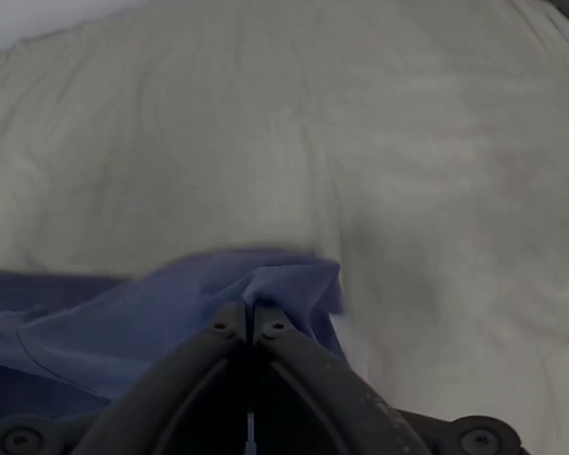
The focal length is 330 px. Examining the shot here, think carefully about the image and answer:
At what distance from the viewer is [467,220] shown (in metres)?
0.260

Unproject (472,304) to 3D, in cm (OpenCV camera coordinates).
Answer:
(14.3, 6.4, 22.6)

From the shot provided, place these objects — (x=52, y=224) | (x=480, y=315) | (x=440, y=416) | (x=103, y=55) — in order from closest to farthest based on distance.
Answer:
(x=440, y=416)
(x=480, y=315)
(x=52, y=224)
(x=103, y=55)

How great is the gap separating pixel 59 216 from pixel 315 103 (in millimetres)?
326

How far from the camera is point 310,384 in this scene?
71 millimetres

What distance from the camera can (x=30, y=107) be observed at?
1.523 feet

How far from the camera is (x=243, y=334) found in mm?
94

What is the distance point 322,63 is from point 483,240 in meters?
0.306

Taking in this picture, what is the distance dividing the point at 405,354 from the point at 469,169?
0.183 metres

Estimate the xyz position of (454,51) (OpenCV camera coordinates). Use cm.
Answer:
(25.0, -23.6, 38.2)

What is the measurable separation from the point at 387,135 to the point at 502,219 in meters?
0.143

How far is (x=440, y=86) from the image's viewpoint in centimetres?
34.6

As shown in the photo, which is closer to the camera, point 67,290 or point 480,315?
point 480,315

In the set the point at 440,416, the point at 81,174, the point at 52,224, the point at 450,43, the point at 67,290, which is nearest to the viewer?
the point at 440,416

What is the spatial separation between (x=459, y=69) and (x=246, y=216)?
0.333 meters

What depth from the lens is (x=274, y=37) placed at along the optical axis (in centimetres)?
46.7

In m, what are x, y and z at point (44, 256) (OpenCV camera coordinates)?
(-0.250, 0.043, 0.288)

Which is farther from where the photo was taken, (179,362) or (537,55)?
(537,55)

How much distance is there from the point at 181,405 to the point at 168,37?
25.61 inches

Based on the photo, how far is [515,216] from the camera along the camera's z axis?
0.827 feet

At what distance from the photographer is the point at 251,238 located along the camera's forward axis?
0.926ft

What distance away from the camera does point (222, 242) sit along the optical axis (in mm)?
284

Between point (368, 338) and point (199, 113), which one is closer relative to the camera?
point (368, 338)
